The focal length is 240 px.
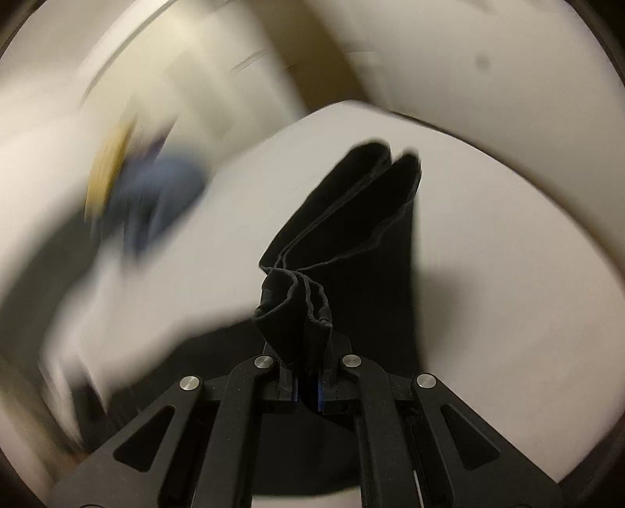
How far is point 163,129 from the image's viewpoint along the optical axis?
1.165 metres

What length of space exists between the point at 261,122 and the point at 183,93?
1.141 metres

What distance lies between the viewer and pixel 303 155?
2.248 ft

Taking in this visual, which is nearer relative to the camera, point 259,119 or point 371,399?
point 371,399

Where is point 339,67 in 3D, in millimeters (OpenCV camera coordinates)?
(481, -2721, 2640)

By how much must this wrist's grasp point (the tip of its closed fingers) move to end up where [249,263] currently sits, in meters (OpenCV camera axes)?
(-0.092, -0.031, 0.261)

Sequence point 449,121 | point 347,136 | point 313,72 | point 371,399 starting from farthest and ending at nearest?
1. point 313,72
2. point 449,121
3. point 347,136
4. point 371,399

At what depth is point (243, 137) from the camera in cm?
286.7

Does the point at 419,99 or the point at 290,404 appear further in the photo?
the point at 419,99

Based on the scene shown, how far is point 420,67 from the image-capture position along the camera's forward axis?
166.8 cm

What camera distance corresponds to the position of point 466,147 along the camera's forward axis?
0.297m

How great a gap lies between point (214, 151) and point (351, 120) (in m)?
2.680

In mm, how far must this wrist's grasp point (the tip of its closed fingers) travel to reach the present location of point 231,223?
501

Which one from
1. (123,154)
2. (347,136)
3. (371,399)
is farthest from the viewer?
(123,154)

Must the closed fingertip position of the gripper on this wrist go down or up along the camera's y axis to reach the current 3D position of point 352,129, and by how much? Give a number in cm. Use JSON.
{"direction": "up", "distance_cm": 42.0}

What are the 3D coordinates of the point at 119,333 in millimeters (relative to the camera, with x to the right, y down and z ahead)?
(-559, 222, 551)

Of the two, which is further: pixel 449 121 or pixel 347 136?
pixel 449 121

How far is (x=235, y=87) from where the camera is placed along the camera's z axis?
2.458m

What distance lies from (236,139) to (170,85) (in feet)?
3.978

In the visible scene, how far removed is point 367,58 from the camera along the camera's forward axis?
8.466 ft

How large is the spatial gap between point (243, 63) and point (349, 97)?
5.157 ft

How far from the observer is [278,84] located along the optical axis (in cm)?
263.7

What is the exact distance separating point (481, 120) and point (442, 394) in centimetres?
224.6

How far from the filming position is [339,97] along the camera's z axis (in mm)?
2915

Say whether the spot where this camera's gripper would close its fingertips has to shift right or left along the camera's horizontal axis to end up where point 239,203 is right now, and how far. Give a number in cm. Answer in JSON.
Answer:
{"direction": "left", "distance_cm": 19.0}

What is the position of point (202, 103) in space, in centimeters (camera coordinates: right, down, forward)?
(-130.2, -196.1, 241.0)

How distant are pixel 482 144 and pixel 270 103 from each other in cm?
257.5
